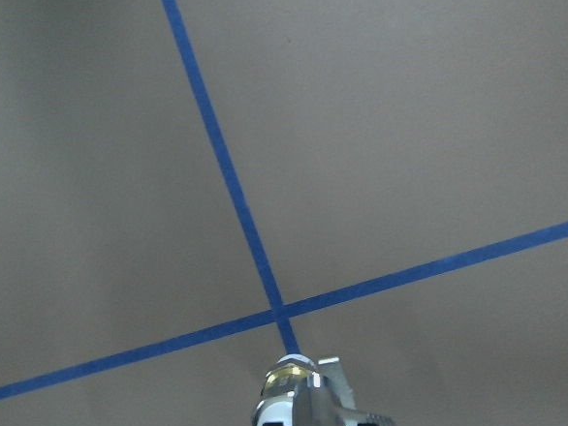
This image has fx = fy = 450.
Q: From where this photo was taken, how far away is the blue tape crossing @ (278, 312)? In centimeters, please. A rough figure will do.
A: 33 cm.
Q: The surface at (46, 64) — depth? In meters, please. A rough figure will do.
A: 0.34 m.
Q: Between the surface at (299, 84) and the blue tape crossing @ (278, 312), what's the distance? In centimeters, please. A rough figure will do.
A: 17 cm.
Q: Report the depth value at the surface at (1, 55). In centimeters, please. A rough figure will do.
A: 35 cm.
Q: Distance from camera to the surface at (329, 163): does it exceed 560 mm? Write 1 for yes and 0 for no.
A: 0
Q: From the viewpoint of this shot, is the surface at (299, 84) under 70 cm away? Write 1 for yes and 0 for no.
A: 1
